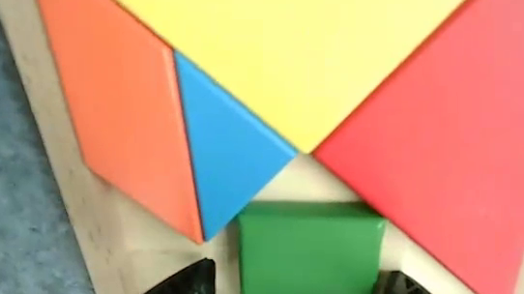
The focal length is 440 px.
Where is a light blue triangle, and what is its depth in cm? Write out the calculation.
Location: (228, 150)
Opposite edges: (189, 146), (275, 131)
Apparent size = sqrt((275 - 189)**2 + (146 - 131)**2) = 87 px
Actual size ~ 1.9 cm
Distance from the camera = focal length * actual size / apparent size = 440 * 1.9 / 87 = 9.6 cm
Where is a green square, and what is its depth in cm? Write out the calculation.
Location: (309, 261)
Opposite edges: (239, 263), (381, 265)
Apparent size = sqrt((381 - 239)**2 + (265 - 263)**2) = 142 px
Actual size ~ 3.5 cm
Distance from the camera = focal length * actual size / apparent size = 440 * 3.5 / 142 = 10.8 cm
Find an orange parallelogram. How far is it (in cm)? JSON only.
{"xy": [121, 111], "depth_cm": 9.4}
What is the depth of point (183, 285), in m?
0.106
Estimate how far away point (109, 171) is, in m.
0.102
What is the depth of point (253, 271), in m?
0.111
